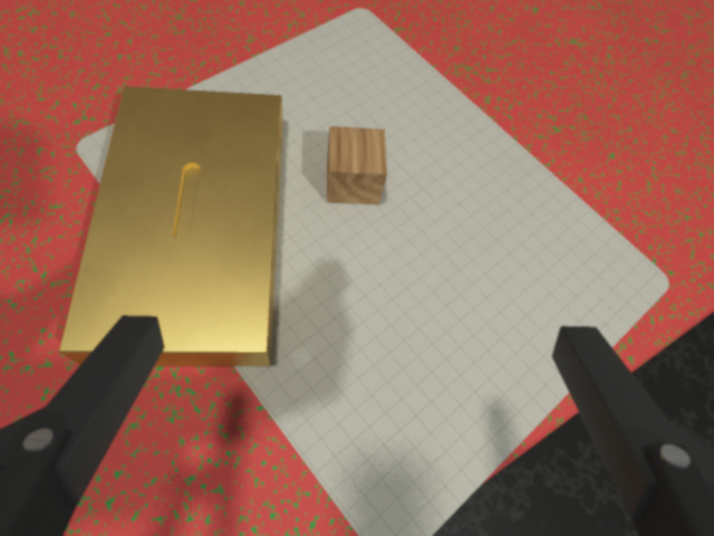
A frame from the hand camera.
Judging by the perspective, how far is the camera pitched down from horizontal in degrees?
64
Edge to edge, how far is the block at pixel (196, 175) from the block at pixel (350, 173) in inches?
1.0
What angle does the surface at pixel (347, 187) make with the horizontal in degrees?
90
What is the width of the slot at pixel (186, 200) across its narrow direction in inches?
0.3
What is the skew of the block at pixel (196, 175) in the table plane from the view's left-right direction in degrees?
89
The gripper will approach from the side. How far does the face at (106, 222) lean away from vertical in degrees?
90
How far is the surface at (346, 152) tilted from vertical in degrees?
90
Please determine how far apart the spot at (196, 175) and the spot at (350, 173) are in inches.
3.1
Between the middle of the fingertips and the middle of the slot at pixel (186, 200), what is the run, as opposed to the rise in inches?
4.7
